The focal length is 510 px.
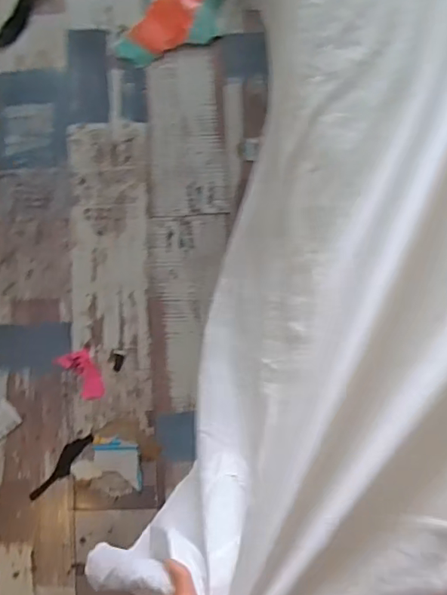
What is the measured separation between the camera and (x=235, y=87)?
3.345ft

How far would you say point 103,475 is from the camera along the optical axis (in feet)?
3.220

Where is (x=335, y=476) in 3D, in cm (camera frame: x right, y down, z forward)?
(10.2, 16.4, 46.3)

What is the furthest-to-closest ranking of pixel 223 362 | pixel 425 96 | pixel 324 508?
pixel 223 362, pixel 425 96, pixel 324 508

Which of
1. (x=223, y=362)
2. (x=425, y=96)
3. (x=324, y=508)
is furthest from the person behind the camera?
(x=223, y=362)

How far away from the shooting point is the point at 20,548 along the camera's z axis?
0.974m

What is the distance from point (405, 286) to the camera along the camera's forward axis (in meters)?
0.487

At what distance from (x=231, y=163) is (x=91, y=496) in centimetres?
71.2

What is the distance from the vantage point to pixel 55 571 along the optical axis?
3.182ft

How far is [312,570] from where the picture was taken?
0.453 m

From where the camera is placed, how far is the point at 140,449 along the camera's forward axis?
987 mm

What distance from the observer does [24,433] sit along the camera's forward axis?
995mm

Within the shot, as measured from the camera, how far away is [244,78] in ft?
3.332

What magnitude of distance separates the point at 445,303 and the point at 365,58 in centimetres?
26.5

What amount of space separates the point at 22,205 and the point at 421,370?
2.787 ft

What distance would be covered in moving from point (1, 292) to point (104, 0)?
0.635 m

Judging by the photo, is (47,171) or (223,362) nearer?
(223,362)

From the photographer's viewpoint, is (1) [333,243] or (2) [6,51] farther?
(2) [6,51]

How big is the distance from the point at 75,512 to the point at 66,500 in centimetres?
3.0

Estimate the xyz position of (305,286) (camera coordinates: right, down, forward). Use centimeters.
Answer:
(8.7, -1.1, 53.9)

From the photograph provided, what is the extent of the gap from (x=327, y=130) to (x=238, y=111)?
0.529 meters

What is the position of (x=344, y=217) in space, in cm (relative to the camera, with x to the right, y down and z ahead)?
(12.4, -8.2, 52.1)

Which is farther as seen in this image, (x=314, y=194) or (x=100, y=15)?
(x=100, y=15)
